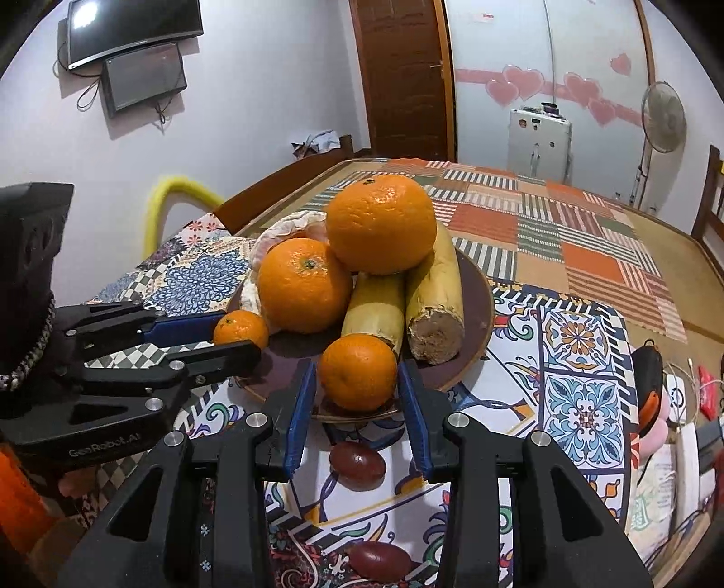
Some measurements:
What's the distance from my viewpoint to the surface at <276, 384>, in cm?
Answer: 15.4
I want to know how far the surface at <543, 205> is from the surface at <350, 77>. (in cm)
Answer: 239.4
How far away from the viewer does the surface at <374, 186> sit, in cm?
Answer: 14.5
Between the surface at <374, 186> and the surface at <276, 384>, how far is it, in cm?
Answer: 12.5
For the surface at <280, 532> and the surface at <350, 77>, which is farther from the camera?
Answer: surface at <350, 77>
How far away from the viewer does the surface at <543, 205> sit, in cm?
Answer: 72.1
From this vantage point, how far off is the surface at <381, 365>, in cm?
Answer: 12.0
